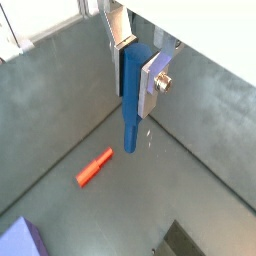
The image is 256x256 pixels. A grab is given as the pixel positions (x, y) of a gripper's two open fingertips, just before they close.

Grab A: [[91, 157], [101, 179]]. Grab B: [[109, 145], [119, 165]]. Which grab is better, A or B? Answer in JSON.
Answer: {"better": "A", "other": "off_balance"}

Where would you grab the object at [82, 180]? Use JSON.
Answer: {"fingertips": [[89, 157], [103, 180]]}

